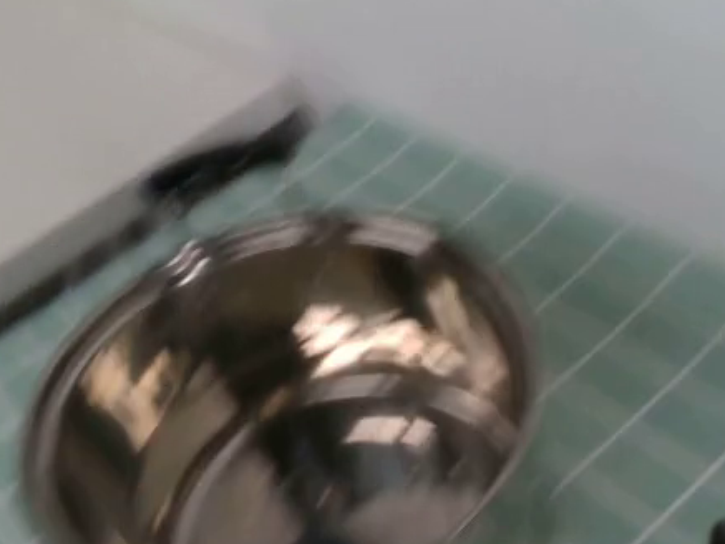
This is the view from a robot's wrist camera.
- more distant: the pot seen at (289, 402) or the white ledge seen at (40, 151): white ledge
